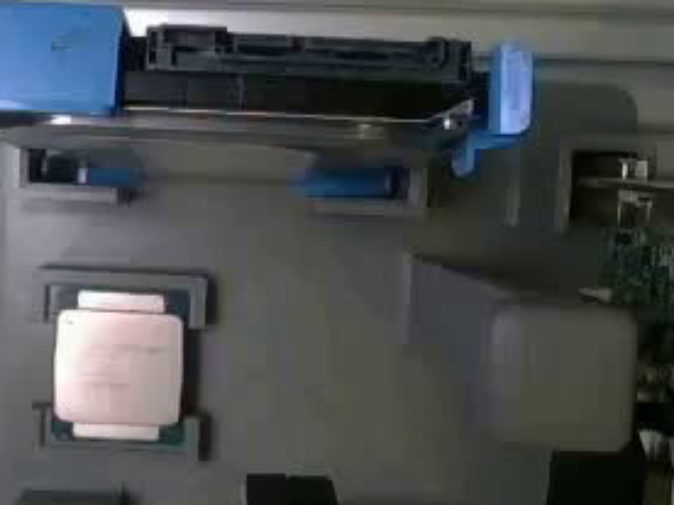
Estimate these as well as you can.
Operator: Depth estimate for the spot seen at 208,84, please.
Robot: Close to 0.176 m.
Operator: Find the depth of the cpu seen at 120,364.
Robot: Maybe 0.310 m.
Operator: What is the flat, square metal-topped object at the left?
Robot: A computer processor (CPU)
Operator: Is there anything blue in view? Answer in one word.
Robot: Yes
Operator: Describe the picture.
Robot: A grey fixture holds computer parts, including a square metal-topped chip at the left, a dark part with blue ends along the top, and part of a green circuit board at the right edge.
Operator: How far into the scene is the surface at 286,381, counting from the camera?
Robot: Estimated at 0.331 m.
